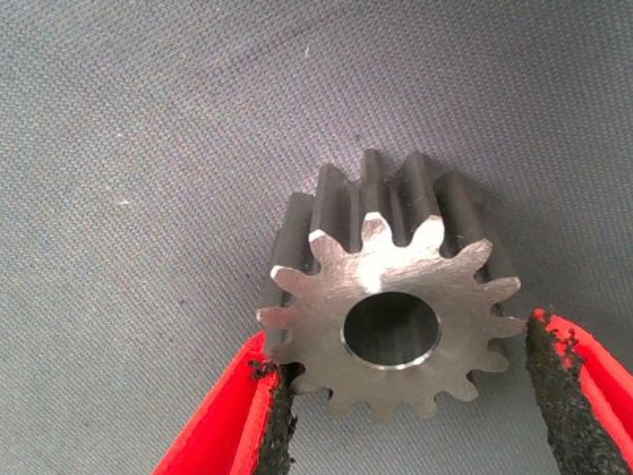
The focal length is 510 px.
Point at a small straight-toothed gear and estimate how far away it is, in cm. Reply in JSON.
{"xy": [392, 272], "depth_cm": 7.5}
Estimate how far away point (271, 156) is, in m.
0.095
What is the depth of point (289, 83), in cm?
8.9
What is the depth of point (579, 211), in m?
0.102
